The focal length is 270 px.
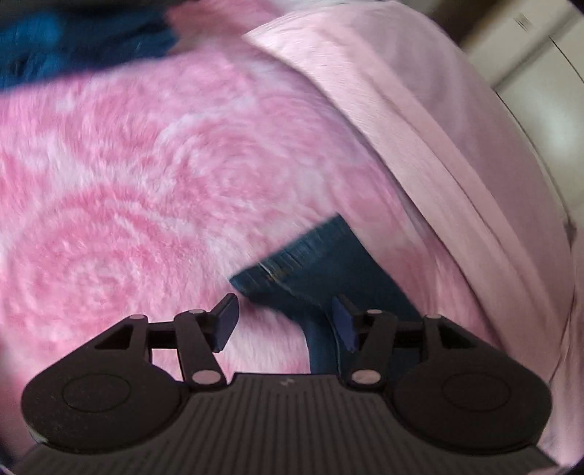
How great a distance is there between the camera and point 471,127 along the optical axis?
0.748 feet

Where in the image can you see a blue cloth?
(73, 44)

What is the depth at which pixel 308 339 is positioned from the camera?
0.151 metres

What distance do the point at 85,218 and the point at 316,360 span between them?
0.163 metres

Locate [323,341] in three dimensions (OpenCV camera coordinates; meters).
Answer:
(0.021, 0.062, 0.149)

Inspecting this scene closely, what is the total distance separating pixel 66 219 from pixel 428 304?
27.1cm

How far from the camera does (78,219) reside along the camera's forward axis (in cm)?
13.0

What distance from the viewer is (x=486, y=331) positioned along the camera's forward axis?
0.232 metres

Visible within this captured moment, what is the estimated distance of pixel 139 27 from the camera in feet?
0.590

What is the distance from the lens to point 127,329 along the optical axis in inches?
3.25

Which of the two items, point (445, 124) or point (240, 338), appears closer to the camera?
point (240, 338)

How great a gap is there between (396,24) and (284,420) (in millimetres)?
371

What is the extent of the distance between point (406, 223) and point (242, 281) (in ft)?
0.487

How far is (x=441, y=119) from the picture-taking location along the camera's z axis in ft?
0.754

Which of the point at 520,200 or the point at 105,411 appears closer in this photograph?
the point at 105,411

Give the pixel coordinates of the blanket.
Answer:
[145,164]

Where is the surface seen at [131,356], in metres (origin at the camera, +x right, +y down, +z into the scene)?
(-0.044, 0.034, 0.062)

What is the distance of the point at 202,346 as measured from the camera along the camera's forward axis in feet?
0.249

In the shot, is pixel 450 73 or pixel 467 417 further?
pixel 450 73
